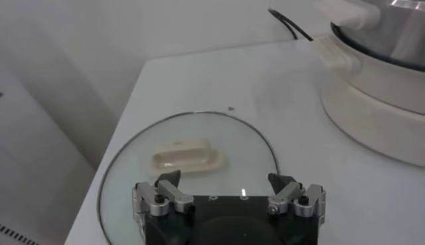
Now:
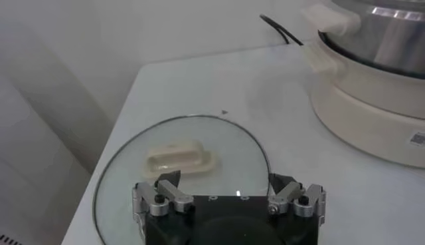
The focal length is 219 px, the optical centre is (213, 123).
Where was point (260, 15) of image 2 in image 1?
[269, 9]
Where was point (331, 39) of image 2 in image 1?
[345, 33]
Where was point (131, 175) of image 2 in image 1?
[136, 172]
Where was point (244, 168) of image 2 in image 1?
[252, 167]
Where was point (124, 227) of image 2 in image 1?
[129, 225]
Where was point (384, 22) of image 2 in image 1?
[404, 15]
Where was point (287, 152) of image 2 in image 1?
[296, 150]
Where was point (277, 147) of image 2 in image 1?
[286, 145]
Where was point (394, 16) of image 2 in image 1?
[416, 8]
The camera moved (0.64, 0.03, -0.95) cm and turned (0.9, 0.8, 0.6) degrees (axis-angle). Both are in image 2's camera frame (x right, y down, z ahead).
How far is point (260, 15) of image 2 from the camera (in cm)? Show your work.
Same point in image 1: (269, 9)
Lens distortion: small
Without the rotation = (269, 9) rotated by (-0.9, -0.8, -0.6) degrees = (264, 13)
Parallax in x = 264 − 260 = 4 px, too small to triangulate
Depth by eye ≈ 60.1 cm
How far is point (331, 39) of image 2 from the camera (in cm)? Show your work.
Same point in image 1: (345, 33)
Lens distortion: small
Without the rotation = (345, 33) rotated by (-0.9, -0.8, -0.6) degrees = (339, 36)
Parallax in x = 339 − 331 = 8 px, too small to triangulate
Depth by eye ≈ 32.7 cm
